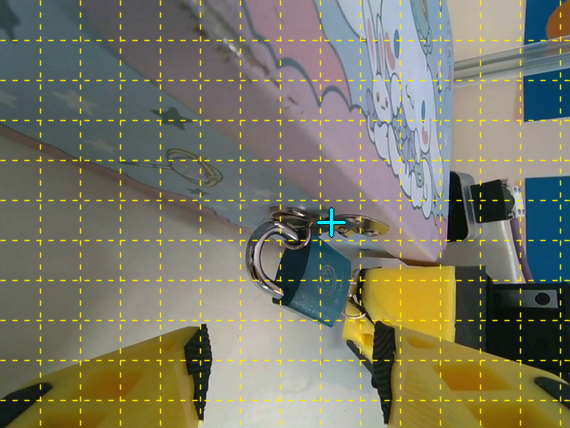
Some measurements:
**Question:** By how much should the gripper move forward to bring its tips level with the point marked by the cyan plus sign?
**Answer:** 23 mm

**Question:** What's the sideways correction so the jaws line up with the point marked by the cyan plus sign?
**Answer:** 12 mm right

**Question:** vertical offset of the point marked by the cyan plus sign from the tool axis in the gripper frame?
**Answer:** 25 mm up

